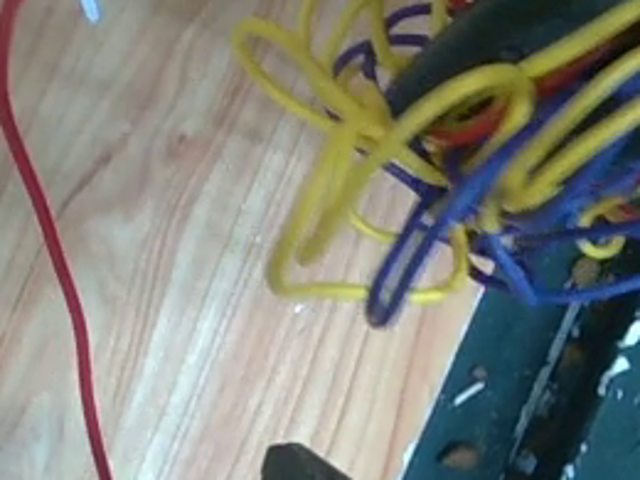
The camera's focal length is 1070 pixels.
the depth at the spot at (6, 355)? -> 19.2 cm
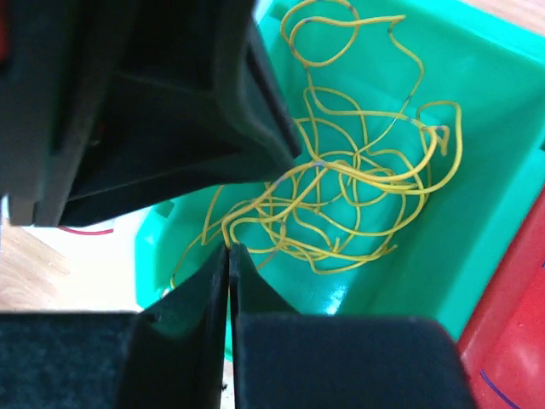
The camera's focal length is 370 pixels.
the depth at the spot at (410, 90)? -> 19.7 cm
